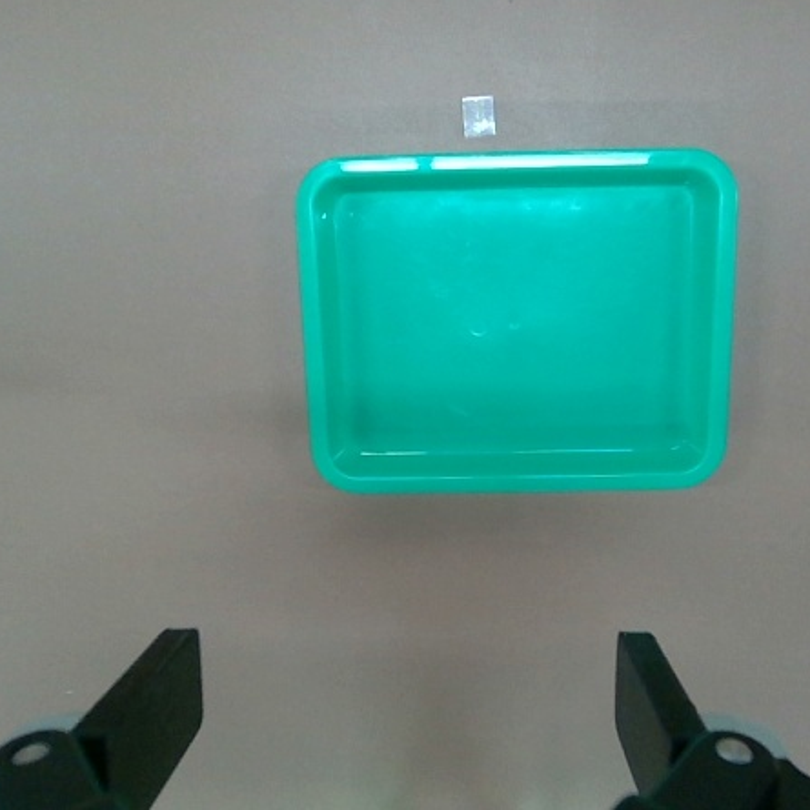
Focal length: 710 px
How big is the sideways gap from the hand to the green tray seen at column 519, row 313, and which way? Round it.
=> 6 cm to the right, more or less.
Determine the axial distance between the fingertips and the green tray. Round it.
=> 42 cm along the approach axis.
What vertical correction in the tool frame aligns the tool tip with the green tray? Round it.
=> A correction of 8 cm up.
